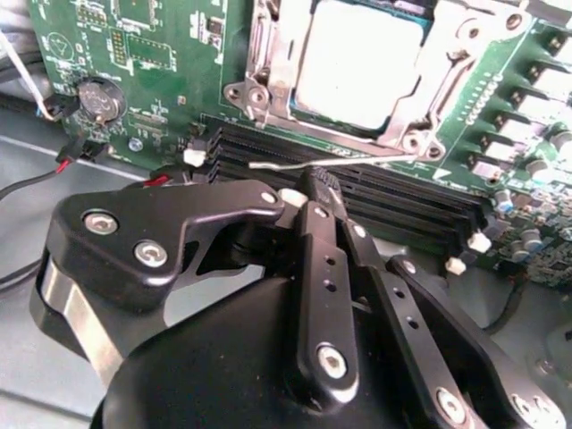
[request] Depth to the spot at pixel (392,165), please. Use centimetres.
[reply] approx. 16.9 centimetres
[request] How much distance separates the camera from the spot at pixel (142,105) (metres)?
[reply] approx. 0.176 metres
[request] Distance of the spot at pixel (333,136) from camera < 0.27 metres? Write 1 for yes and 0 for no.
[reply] 1
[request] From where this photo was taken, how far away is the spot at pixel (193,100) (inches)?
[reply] approx. 6.6 inches
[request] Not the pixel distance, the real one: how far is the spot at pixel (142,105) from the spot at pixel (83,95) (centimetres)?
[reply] approx. 2.8 centimetres
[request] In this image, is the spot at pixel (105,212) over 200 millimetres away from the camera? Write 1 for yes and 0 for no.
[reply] 0
